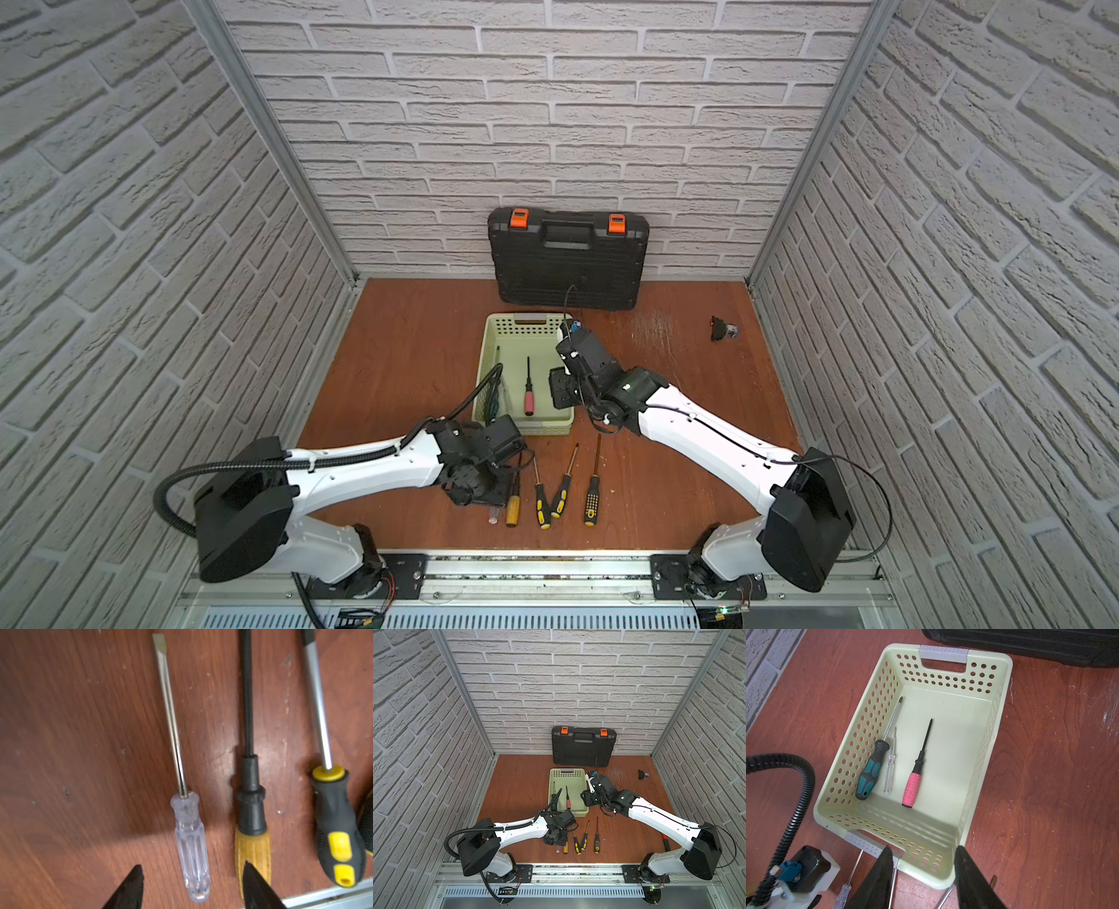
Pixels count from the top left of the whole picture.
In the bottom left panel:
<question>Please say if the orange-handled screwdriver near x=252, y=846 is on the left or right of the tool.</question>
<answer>Right</answer>
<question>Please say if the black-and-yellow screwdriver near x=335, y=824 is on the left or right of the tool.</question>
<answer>Right</answer>
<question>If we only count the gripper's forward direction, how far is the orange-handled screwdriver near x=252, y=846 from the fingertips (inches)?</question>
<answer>0.5 inches</answer>
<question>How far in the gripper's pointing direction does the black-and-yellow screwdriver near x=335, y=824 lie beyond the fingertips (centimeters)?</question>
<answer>1.8 centimeters</answer>
